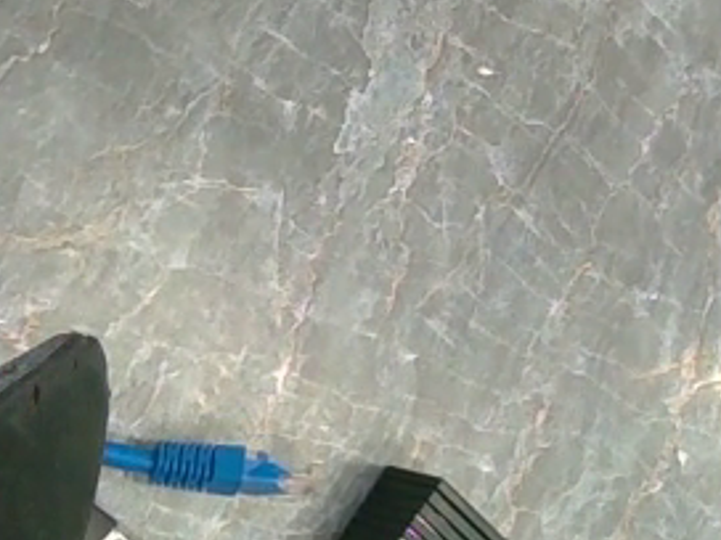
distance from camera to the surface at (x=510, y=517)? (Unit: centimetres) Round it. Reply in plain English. From the viewpoint of this photo, the surface at (x=510, y=517) is 35 centimetres away.
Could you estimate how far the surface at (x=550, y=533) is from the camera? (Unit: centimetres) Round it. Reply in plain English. From the lens, the surface at (x=550, y=533) is about 36 centimetres away.
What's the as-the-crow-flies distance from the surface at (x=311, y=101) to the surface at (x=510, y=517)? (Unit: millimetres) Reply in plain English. Taking depth into account, the surface at (x=311, y=101) and the surface at (x=510, y=517) are 138 millimetres apart.
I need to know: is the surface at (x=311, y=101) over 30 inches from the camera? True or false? False
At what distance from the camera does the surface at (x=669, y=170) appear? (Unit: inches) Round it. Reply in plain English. The camera sees the surface at (x=669, y=170) at a depth of 15 inches.
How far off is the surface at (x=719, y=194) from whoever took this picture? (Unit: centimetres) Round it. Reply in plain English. Looking through the camera, the surface at (x=719, y=194) is about 40 centimetres away.
